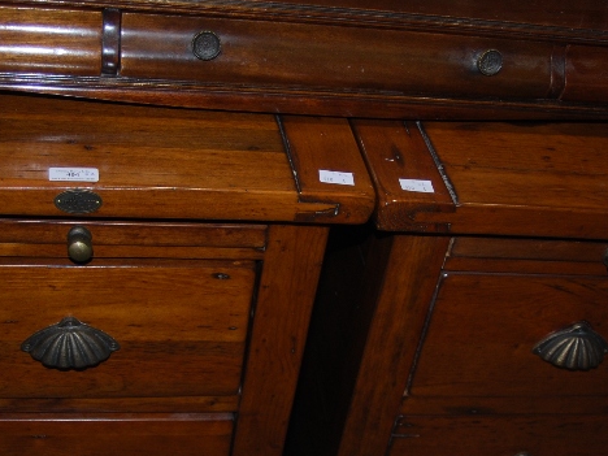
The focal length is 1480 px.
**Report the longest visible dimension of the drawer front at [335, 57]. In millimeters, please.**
Approx. 461 millimeters.

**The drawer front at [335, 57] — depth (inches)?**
Approx. 63.0 inches.

